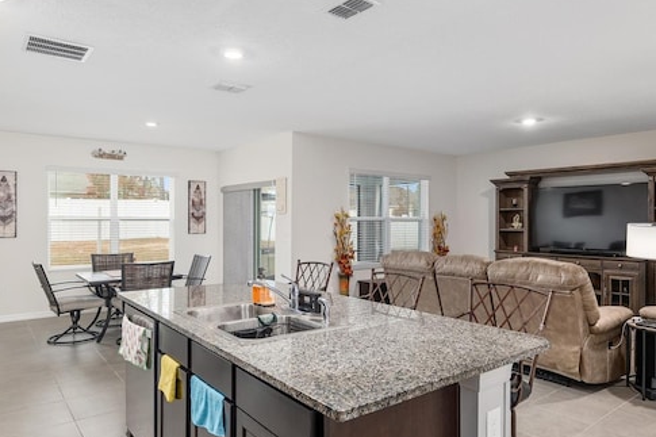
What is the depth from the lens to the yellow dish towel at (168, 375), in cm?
228.9
